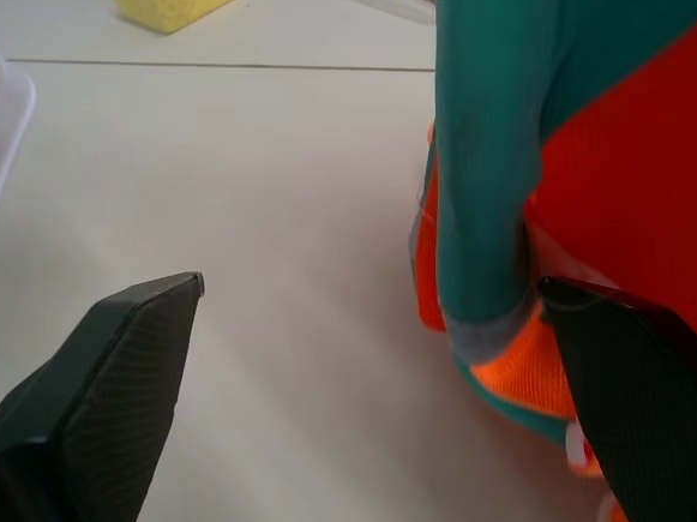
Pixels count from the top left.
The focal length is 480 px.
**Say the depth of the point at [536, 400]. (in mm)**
Its depth is about 108 millimeters.

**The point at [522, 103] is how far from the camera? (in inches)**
Maybe 2.6 inches.

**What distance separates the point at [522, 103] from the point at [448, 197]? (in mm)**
Looks like 18 millimeters.

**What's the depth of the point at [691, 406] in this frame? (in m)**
Its depth is about 0.061 meters.

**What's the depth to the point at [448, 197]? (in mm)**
Its depth is about 77 millimeters.

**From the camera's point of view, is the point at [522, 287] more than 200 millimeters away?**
No

